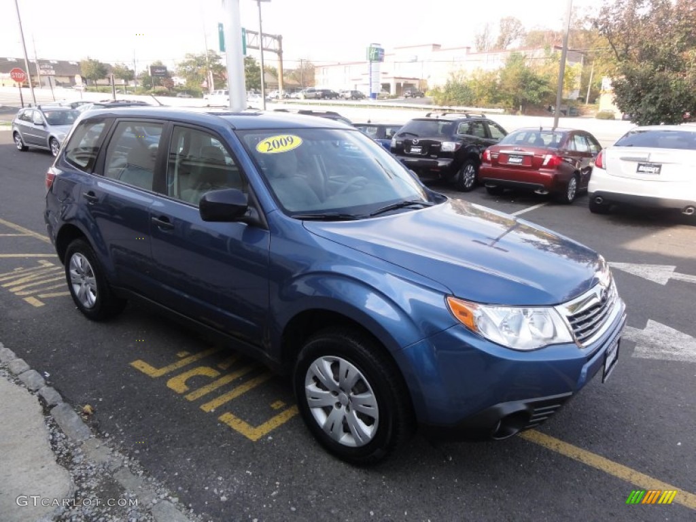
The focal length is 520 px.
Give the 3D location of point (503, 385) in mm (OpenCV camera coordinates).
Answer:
(688, 547, 2314)

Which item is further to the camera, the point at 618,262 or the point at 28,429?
the point at 618,262

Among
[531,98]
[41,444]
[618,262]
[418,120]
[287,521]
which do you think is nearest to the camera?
[287,521]

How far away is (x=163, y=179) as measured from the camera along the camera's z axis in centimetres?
367

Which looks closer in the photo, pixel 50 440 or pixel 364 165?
pixel 50 440

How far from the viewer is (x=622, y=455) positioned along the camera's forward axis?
2.95m

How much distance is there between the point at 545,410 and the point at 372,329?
89 cm

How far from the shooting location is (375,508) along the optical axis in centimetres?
253

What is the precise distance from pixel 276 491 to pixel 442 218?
186cm

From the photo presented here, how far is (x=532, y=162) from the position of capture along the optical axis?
10.1m

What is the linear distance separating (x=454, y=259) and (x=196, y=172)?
1.87 metres

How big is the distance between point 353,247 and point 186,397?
5.42 ft

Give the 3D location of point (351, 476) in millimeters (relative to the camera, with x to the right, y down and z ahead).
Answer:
(20, 1128, 2750)

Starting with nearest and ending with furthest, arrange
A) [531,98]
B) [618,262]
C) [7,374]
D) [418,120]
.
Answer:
1. [7,374]
2. [618,262]
3. [418,120]
4. [531,98]

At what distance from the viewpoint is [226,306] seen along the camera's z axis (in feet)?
10.6

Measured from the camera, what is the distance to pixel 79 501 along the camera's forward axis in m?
2.52

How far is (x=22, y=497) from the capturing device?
2.52 meters

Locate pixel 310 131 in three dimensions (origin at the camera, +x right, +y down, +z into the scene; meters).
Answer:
(-0.27, -0.92, 3.71)

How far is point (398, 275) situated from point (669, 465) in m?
1.89

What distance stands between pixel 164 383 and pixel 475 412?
7.36 ft

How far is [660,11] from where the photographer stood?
1509 centimetres

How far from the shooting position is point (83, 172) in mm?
4355

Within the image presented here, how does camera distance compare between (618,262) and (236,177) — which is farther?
(618,262)
